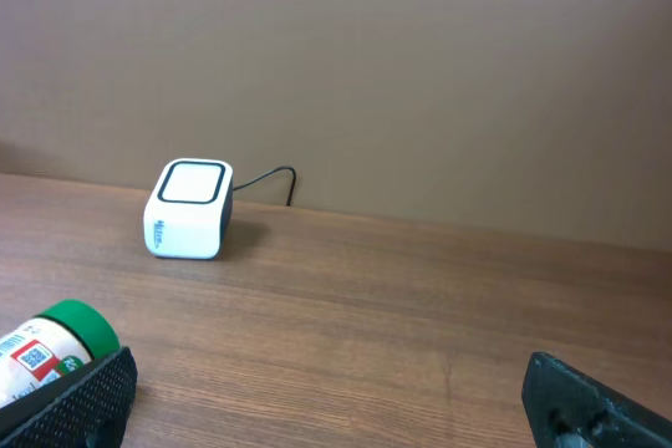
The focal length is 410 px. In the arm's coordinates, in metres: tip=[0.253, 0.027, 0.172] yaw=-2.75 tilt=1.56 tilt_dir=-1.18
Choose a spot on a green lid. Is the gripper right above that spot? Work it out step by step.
Green lid: pixel (72, 312)
Spot straight below the gripper: below the picture
Offset right in the picture: about -0.175 m
Offset up in the picture: about 0.160 m
Picture right, in the arm's axes = (cos(yaw), sin(yaw)) = (cos(-2.75), sin(-2.75)) = (-0.924, -0.382)
Picture up, in the arm's axes = (-sin(yaw), cos(yaw)) = (0.382, -0.924)
Move = offset right * picture right + offset up * picture up = -0.175 * (-0.924, -0.382) + 0.160 * (0.382, -0.924) = (0.223, -0.081) m
Target = tip + move = (0.253, 0.027) + (0.223, -0.081) = (0.476, -0.054) m
Length of the move = sqrt(0.223^2 + (-0.081)^2) = 0.237 m
Lined up (within 0.02 m)? 0.237 >= 0.02, so no
